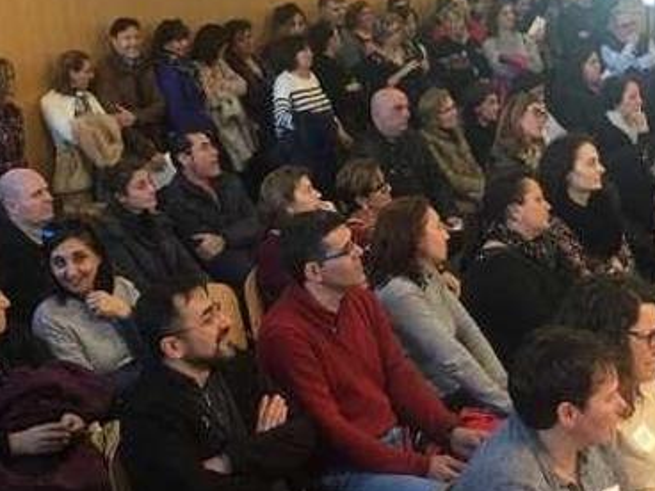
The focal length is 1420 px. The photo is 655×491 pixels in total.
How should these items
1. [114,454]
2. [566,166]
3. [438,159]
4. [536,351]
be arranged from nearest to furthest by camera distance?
[536,351] < [114,454] < [566,166] < [438,159]

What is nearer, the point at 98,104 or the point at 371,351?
the point at 371,351

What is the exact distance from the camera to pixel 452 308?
415 centimetres

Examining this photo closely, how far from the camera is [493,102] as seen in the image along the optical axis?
24.8 feet

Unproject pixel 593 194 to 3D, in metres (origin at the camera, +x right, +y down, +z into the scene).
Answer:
(0.95, -0.18, 5.05)

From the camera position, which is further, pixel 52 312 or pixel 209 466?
pixel 52 312

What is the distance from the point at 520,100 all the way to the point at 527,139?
17 centimetres

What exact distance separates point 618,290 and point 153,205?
2643 millimetres

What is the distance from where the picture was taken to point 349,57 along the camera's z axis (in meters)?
8.77

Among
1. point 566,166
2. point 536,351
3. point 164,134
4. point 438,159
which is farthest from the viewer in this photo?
point 164,134

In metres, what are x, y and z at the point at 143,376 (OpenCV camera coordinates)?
(-0.41, 0.29, 3.19)

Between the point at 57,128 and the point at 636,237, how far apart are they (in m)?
3.08

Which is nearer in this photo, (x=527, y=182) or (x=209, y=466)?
(x=209, y=466)

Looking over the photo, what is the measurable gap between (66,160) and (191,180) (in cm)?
156

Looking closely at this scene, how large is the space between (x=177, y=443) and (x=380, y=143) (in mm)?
3622

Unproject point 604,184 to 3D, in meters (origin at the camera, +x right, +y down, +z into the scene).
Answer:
(1.06, -0.24, 5.44)

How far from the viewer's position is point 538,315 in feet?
14.1

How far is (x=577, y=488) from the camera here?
2.63m

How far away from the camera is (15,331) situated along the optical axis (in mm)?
4158

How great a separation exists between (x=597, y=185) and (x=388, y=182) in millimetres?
1466

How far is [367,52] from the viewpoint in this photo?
8.84 meters

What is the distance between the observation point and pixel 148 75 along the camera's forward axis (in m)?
7.79

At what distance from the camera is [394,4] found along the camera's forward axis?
953cm
